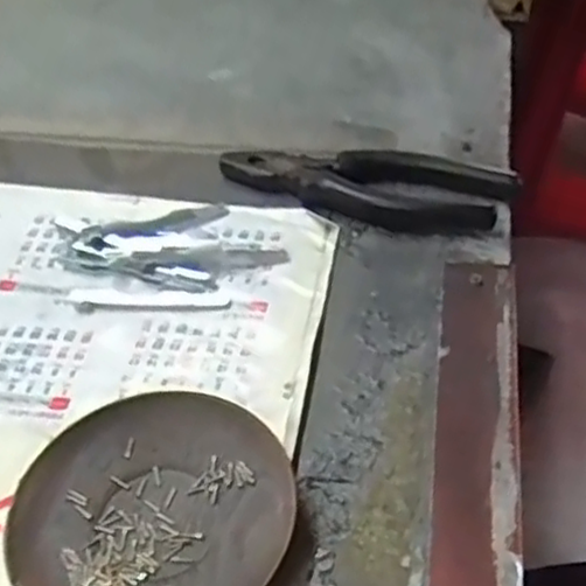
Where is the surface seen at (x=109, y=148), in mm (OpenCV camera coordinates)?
(-111, -86, 532)

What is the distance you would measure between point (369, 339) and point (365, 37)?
27.6 cm

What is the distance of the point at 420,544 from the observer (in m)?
0.331

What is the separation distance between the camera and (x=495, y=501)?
0.341 meters

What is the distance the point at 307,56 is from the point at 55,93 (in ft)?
0.559

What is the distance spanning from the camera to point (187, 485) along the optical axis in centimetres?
35.3

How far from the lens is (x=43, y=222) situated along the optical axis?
19.19 inches

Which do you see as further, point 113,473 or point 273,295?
point 273,295

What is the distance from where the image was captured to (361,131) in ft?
1.765

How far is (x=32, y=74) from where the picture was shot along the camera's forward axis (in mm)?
604

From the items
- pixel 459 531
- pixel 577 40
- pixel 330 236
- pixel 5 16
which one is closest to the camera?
pixel 459 531

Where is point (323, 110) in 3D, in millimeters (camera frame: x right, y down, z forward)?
(21, -117, 560)

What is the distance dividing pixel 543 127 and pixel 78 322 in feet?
2.929

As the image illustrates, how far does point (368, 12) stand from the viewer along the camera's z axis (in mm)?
633

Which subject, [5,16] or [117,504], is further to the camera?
[5,16]

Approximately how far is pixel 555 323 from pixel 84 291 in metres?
0.798

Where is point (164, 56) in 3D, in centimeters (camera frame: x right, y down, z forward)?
(-8.6, -15.8, 60.1)

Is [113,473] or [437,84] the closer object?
[113,473]

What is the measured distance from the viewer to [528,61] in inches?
40.94

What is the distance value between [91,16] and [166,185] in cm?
20.4

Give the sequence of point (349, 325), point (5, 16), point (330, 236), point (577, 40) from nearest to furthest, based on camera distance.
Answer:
point (349, 325)
point (330, 236)
point (5, 16)
point (577, 40)

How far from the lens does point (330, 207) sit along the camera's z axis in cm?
47.3

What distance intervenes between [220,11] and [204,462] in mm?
402
